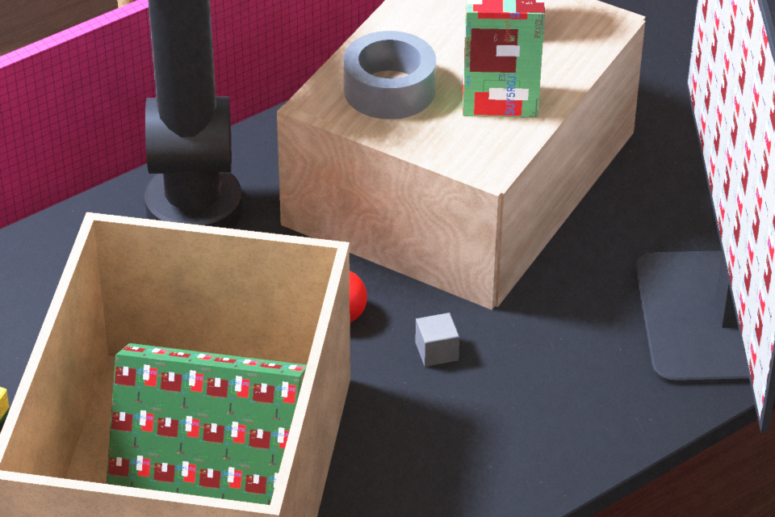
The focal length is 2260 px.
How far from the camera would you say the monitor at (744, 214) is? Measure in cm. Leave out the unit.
250
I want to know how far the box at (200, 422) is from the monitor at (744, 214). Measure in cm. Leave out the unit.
64
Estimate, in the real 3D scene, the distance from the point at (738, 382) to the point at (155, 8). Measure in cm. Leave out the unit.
81
